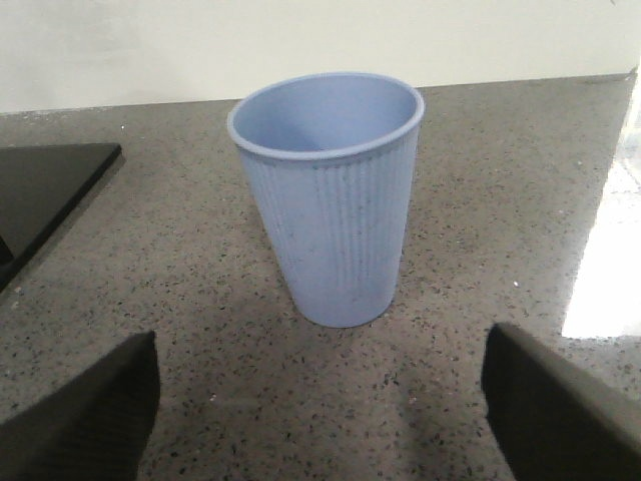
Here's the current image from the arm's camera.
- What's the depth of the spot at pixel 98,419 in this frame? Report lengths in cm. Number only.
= 8.5
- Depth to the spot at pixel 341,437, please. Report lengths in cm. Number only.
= 20.2
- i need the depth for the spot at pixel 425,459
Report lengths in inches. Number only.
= 7.6
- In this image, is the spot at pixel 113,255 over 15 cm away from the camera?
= yes
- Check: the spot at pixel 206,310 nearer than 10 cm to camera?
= no
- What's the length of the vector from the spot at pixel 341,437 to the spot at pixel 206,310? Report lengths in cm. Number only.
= 10.6
